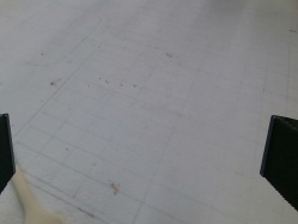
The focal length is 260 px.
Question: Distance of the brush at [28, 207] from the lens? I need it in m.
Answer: It's 0.176 m away.

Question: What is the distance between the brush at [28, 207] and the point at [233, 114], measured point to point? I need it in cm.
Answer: Around 20.5 cm.

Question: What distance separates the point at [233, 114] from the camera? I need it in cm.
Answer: Its depth is about 27.1 cm.

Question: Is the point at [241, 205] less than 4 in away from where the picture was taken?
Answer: no

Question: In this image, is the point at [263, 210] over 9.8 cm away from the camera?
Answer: yes

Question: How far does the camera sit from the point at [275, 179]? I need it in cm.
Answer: 9.0 cm.

